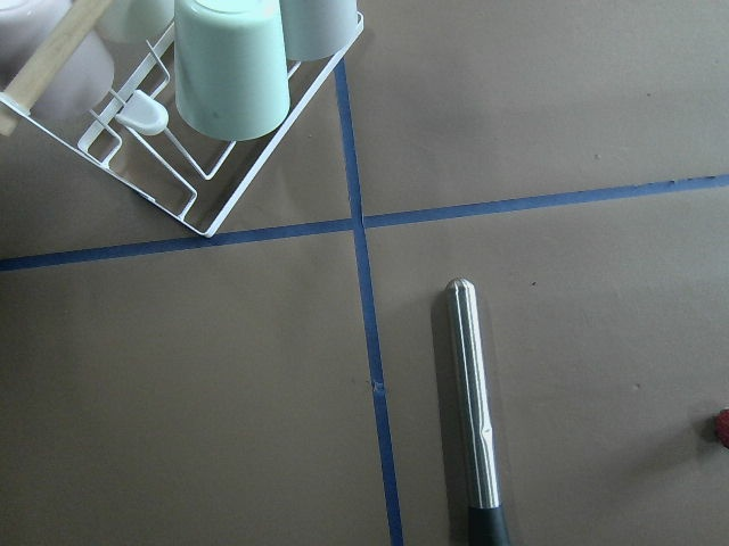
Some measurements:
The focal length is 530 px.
How far is point column 7, row 289 from me, looking through this camera? A rough figure will do.
17 inches
which is deeper point column 350, row 445 or point column 203, row 104
Point column 350, row 445
Need depth of point column 404, row 192 from the camera. A rough figure will do.
17 inches
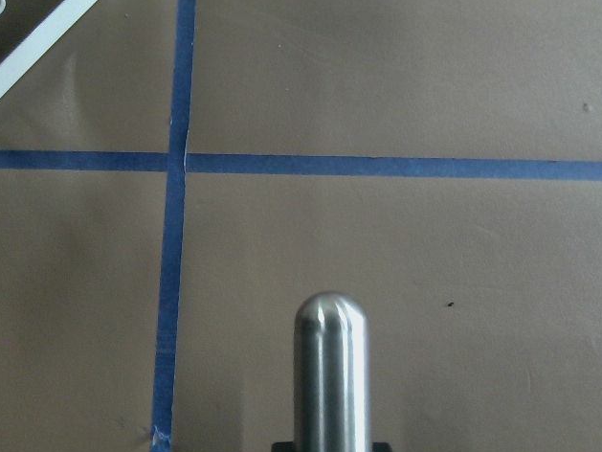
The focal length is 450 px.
How far is point column 424, row 121 from me, looking through this camera? A rough figure will do.
9 inches
Need depth of point column 74, row 173 from the camera. A rough figure will do.
9 inches
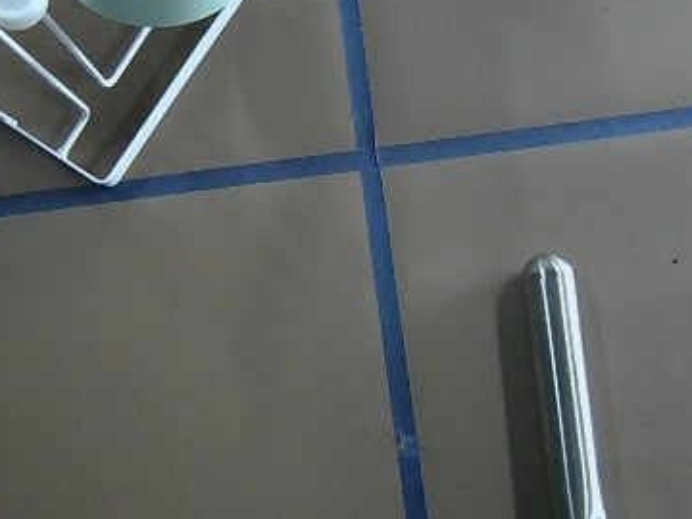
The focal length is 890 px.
How far is point column 681, row 444 from me, looking through this camera? A rough figure will do.
16 inches
Need depth of point column 627, row 360 from the camera. A rough figure will do.
16 inches
